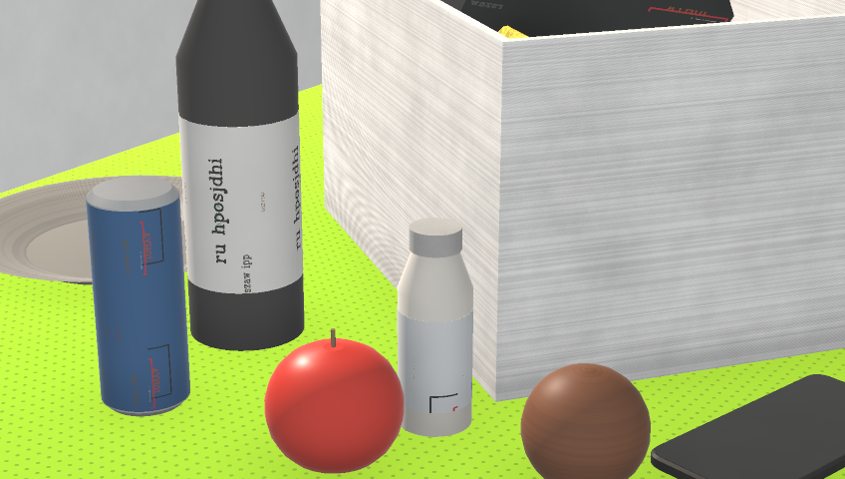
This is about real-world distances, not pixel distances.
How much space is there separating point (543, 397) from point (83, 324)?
0.374 meters

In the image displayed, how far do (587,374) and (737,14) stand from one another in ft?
1.319

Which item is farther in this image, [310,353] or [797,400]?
[797,400]

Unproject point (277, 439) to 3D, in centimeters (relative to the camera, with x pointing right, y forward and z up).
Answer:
(-7.8, 82.4, -10.7)

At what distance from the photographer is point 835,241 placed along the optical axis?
970mm

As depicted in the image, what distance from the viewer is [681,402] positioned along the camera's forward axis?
3.036ft

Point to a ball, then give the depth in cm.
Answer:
[585,424], 78.4 cm

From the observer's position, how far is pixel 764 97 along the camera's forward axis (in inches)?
36.13

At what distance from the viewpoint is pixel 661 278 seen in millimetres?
936

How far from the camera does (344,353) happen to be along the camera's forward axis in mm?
823

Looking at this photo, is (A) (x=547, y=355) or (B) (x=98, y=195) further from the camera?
(A) (x=547, y=355)

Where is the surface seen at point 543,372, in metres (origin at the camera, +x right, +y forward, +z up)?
(0.073, 0.930, -0.080)

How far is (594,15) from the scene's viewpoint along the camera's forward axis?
41.17 inches

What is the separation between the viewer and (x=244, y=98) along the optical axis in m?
0.938

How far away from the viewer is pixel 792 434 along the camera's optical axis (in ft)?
2.850

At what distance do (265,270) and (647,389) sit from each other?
251 millimetres

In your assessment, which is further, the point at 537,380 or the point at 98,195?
the point at 537,380

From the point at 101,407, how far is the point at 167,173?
461mm
